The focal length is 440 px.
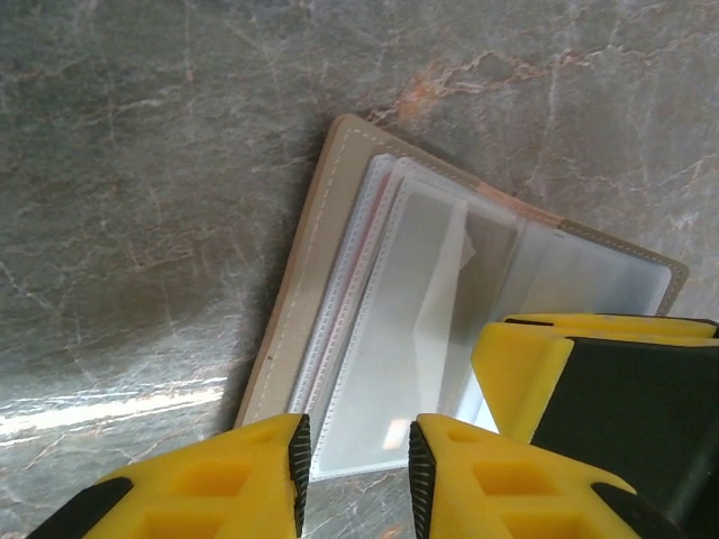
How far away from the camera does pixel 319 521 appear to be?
0.16 metres

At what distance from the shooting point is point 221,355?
0.385ft

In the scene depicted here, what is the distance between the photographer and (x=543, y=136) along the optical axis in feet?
0.53

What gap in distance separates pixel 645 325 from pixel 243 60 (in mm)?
139

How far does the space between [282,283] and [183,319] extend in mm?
27

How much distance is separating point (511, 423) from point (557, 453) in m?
0.01

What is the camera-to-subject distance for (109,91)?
0.09 meters

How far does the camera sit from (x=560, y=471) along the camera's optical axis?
0.07 m

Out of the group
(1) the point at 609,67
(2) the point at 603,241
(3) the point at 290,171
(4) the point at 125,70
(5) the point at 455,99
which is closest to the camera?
(4) the point at 125,70

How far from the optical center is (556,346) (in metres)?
0.11

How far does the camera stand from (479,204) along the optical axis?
0.15 meters

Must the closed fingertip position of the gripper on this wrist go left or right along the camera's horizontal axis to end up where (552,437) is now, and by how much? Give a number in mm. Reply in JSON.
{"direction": "right", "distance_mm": 48}

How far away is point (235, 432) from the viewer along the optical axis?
0.08 metres

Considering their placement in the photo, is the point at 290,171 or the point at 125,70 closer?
the point at 125,70

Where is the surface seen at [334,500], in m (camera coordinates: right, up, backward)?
(-0.007, -0.082, -0.158)

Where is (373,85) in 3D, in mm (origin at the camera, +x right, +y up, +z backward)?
(5, 49, -118)

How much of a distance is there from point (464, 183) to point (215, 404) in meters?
0.10

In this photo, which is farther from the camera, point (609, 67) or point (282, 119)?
point (609, 67)

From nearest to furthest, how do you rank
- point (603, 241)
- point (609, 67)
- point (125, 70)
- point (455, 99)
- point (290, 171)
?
point (125, 70) < point (290, 171) < point (455, 99) < point (609, 67) < point (603, 241)

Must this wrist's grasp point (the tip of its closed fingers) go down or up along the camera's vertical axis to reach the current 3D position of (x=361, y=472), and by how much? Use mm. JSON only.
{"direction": "down", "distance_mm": 37}

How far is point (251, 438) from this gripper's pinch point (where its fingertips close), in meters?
0.03

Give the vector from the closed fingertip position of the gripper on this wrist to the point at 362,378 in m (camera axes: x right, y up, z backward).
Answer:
(0.001, 0.000, -0.047)

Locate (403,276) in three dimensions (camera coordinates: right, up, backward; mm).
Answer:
(15, -2, -137)

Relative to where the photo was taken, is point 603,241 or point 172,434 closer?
point 172,434

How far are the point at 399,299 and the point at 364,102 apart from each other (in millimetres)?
59

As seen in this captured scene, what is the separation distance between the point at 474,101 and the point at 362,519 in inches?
6.17

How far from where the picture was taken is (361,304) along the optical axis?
132mm
